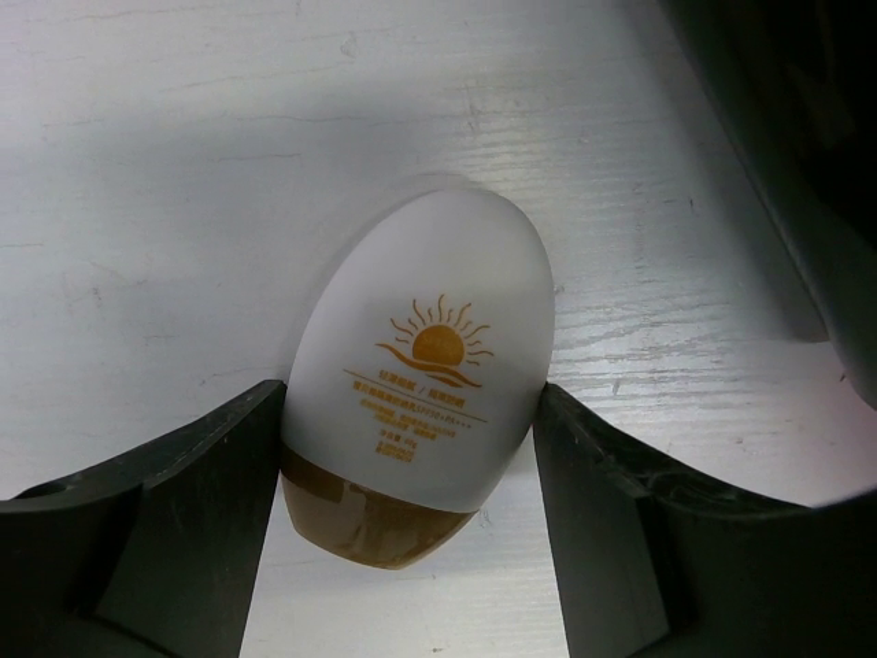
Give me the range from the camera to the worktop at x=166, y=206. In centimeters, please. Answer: 13.7 centimeters
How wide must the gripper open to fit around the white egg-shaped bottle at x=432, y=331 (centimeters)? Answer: 6.0 centimeters
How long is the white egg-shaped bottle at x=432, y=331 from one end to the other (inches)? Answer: 3.8 inches
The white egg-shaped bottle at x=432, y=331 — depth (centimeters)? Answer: 12.5 centimeters
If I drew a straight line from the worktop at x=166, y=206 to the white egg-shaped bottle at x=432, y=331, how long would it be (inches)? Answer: 3.0 inches
